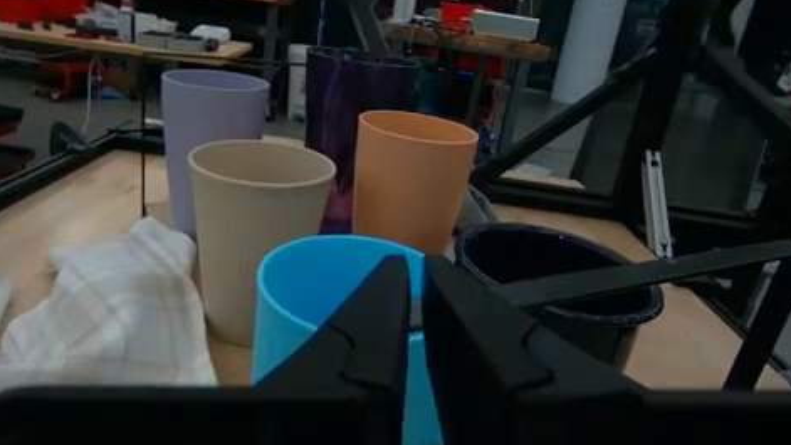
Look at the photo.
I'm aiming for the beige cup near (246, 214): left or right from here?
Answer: Left
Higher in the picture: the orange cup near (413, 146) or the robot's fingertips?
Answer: The orange cup near (413, 146)
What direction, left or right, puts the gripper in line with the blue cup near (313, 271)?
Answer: Left
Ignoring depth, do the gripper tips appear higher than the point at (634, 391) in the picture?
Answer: Yes
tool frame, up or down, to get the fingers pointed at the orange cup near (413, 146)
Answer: Down
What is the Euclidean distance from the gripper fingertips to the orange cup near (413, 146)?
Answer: 21.2 cm
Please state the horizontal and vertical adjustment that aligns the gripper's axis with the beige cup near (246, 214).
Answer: Left by 7.9 cm, then down by 5.3 cm
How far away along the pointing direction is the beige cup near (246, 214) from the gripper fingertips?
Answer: 16.8 cm
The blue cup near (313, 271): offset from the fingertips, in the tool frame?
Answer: Left by 4.0 cm, then down by 7.0 cm, then forward by 13.6 cm
